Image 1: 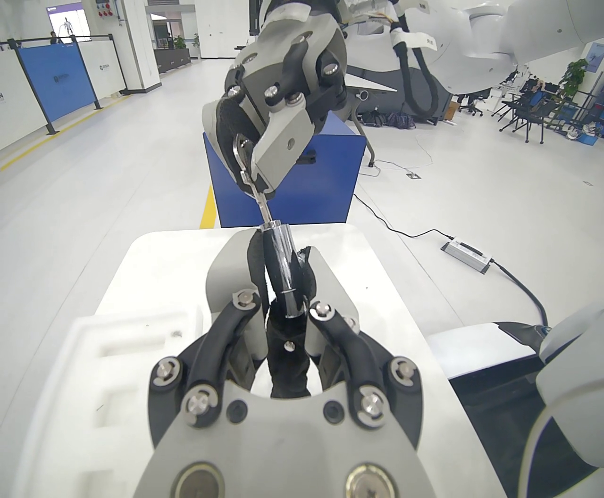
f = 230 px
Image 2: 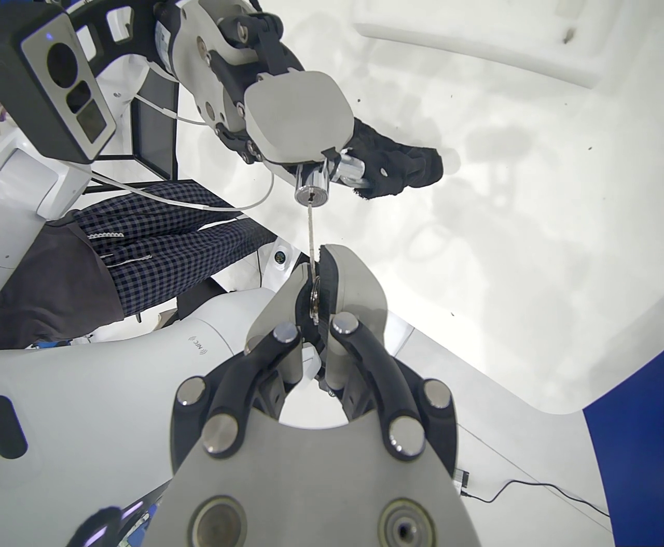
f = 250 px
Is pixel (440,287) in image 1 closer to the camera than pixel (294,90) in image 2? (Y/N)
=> N
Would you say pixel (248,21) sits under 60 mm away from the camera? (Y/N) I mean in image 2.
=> N
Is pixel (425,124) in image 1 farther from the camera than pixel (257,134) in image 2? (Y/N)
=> Y
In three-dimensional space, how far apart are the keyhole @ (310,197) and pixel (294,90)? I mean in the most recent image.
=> 53 mm
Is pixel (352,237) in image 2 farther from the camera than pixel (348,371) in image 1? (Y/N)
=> Y
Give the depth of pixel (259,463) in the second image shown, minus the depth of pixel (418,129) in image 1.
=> -3780 mm
